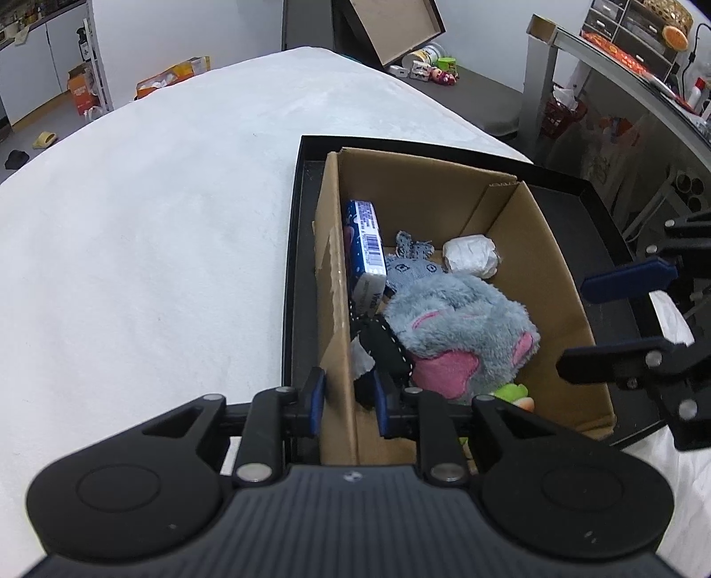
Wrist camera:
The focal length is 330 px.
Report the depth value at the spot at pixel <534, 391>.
approx. 0.204 m
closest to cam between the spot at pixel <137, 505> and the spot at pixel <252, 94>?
the spot at pixel <137, 505>
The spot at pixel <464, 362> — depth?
approx. 0.184 m
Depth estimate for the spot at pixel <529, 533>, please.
approx. 0.039 m
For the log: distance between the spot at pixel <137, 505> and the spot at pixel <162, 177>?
approx. 0.387 m
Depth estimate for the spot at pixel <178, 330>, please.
approx. 0.234 m
